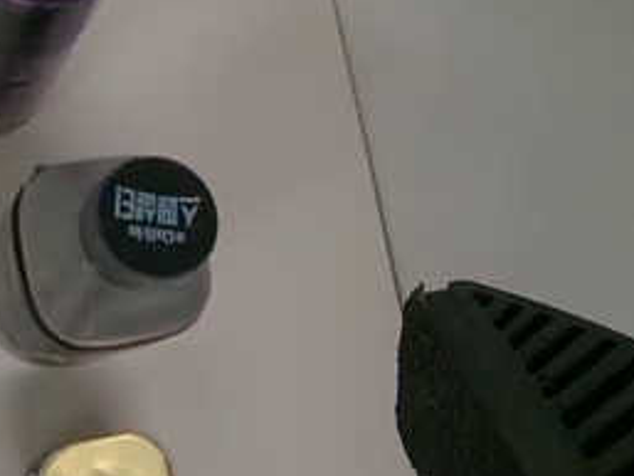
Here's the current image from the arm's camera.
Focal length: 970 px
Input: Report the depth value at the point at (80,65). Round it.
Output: approximately 46 cm
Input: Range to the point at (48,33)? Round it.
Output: approximately 33 cm
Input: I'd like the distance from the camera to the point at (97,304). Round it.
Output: approximately 31 cm
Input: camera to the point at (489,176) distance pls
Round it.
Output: approximately 45 cm
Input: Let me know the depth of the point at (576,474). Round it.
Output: approximately 8 cm
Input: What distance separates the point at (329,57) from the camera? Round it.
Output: approximately 53 cm
